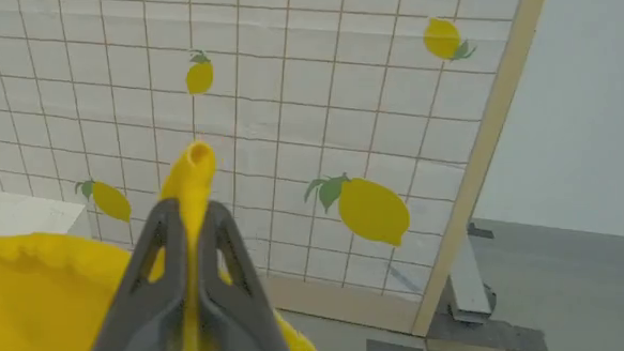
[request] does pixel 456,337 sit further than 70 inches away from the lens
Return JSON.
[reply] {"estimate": false}
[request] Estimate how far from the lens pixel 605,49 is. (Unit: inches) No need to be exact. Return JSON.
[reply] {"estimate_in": 28}
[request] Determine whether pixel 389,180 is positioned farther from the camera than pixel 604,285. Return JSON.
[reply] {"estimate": false}
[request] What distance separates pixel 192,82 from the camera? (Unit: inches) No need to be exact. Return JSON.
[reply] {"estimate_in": 22}
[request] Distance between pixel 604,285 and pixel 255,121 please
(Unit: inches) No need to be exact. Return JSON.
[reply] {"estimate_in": 23}
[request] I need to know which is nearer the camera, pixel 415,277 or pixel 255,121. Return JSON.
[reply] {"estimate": "pixel 255,121"}
